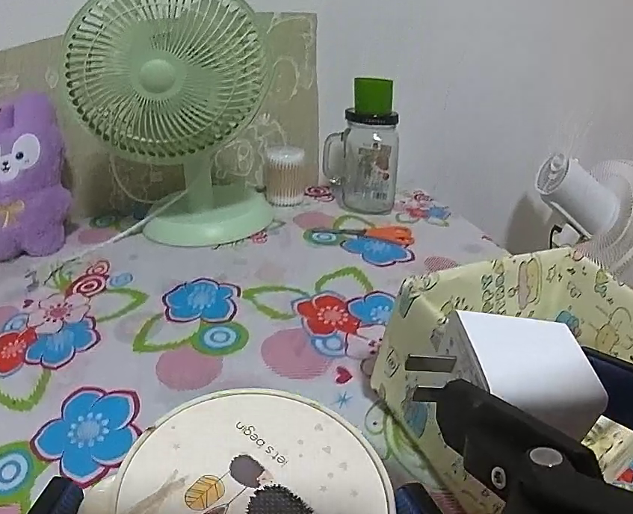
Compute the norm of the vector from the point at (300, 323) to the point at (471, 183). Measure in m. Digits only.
0.589
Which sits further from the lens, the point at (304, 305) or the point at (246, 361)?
point at (304, 305)
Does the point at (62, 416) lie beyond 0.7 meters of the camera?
Nope.
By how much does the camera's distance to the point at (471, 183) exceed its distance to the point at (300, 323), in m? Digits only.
0.451
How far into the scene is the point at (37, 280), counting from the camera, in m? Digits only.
0.462
